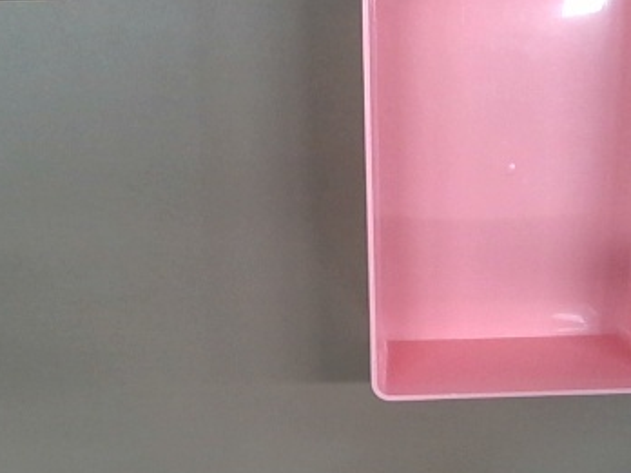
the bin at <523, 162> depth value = 0.582 m
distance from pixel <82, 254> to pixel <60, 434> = 0.178 m
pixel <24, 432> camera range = 0.656 m
